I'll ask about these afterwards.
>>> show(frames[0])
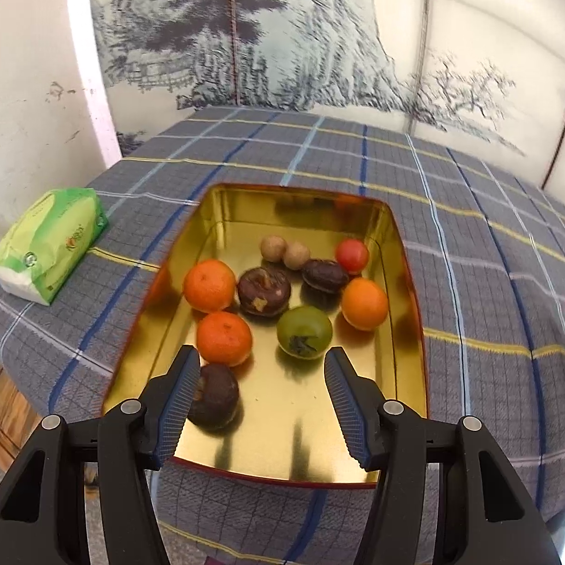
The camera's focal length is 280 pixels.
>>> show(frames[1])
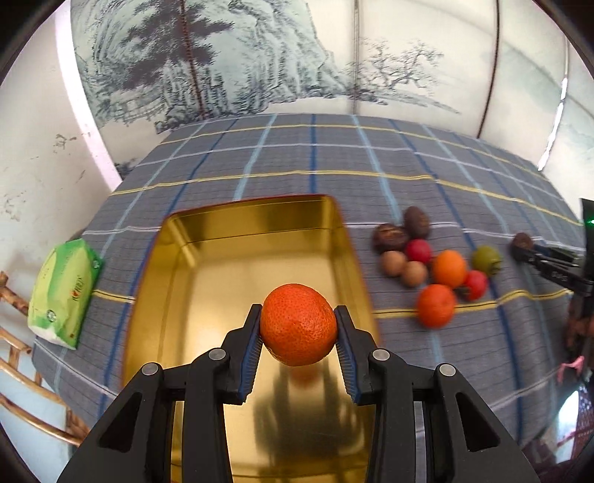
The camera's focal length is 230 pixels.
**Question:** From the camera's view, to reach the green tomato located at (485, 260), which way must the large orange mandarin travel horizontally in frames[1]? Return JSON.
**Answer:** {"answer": "right"}

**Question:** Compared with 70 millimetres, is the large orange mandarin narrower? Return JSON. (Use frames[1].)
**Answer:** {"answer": true}

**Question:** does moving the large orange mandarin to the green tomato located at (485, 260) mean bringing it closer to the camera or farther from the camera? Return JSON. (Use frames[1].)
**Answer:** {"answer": "farther"}

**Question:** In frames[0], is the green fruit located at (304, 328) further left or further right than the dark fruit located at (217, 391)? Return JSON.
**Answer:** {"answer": "right"}

